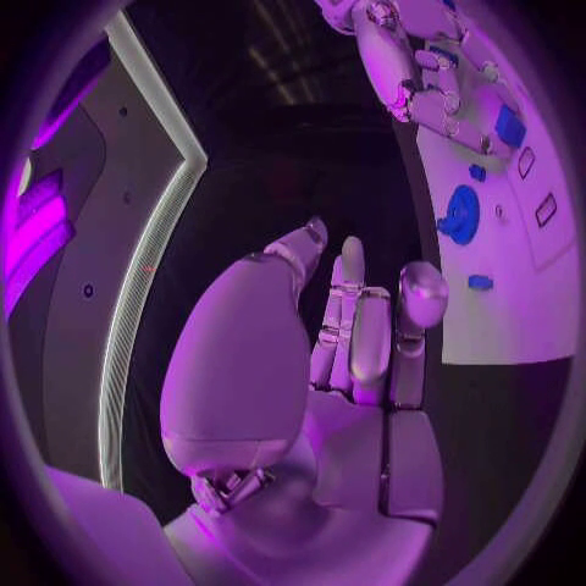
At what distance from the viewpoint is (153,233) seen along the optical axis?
3.533ft

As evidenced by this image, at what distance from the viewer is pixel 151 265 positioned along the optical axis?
1059mm

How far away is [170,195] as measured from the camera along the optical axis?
1.19 metres

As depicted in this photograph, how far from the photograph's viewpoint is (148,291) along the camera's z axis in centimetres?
102.2

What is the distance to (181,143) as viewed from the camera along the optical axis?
1.23 metres

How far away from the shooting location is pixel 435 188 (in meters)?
0.22
